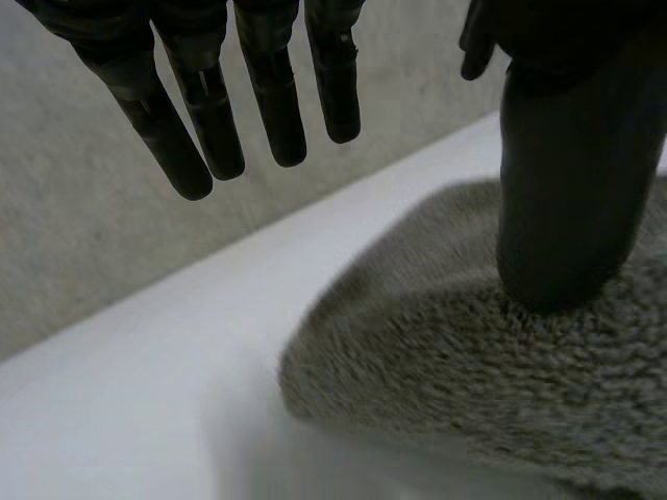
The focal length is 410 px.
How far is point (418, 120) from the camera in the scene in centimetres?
79.8

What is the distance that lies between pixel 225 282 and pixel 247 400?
255 mm

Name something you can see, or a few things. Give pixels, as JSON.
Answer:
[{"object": "towel", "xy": [469, 396]}]

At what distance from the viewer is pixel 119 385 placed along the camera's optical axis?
34.3 cm

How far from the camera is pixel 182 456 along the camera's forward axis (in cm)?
23.1

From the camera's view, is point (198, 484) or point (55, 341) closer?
point (198, 484)

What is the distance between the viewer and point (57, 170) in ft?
1.814

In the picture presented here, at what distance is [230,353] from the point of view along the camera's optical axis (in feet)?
1.065

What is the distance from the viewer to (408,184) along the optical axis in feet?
1.994

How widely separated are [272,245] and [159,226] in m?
0.189

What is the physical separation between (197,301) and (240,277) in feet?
0.185

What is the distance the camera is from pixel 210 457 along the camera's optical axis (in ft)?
0.735

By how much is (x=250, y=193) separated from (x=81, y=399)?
0.406 metres

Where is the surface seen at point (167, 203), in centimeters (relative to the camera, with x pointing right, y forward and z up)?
(-25.5, 62.2, 7.6)

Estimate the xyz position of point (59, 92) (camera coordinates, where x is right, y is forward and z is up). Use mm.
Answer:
(-365, 538, 215)

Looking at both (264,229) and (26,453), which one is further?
(264,229)

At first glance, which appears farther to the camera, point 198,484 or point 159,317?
point 159,317

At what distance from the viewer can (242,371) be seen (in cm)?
29.4
